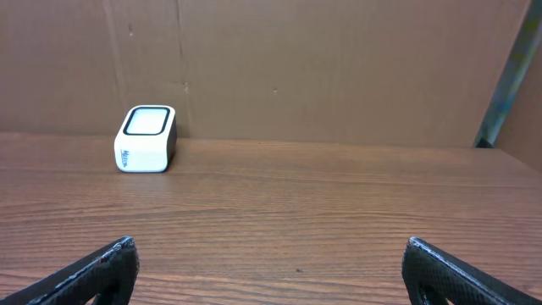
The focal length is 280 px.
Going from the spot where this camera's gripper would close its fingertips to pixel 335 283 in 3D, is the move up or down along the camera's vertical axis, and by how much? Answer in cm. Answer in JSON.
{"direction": "down", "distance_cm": 10.8}

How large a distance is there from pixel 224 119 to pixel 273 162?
16.4 cm

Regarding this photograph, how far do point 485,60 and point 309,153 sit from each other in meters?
0.411

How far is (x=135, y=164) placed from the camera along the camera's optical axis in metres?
0.482

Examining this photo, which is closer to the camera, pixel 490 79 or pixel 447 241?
pixel 447 241

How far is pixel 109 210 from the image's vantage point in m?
0.394

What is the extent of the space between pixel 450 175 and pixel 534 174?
0.174 m

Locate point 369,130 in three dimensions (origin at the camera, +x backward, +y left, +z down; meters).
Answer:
(-0.632, -0.233, -0.049)

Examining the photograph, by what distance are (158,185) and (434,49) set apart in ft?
1.943

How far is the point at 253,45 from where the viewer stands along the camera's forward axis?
55.5 cm

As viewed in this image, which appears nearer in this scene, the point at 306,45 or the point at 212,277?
the point at 212,277

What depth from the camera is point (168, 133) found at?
1.615ft

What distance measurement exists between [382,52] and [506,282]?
17.00 inches

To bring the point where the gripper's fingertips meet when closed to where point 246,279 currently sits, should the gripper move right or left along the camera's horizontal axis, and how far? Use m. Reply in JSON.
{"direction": "left", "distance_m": 0.023}

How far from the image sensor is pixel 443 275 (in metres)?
0.074

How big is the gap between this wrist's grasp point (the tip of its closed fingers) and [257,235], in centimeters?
27.5

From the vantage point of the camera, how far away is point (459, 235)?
37.0 cm

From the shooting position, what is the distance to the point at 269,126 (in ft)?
2.068

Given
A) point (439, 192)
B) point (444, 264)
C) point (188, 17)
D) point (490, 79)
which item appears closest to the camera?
point (444, 264)

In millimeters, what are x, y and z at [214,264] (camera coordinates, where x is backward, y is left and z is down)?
(-314, 62, 130)

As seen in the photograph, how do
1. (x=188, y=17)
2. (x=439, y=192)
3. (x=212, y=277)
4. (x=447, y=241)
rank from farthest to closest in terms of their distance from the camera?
(x=188, y=17), (x=439, y=192), (x=447, y=241), (x=212, y=277)

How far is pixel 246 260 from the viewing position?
1.052 ft

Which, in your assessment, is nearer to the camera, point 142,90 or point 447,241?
point 447,241

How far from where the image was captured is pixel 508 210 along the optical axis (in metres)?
0.426

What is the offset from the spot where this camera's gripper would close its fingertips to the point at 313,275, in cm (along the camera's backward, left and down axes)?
(-20.9, -5.0, 10.3)

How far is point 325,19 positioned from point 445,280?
54.8 centimetres

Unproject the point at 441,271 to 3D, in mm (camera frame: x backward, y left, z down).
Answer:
(-74, -47, 33)
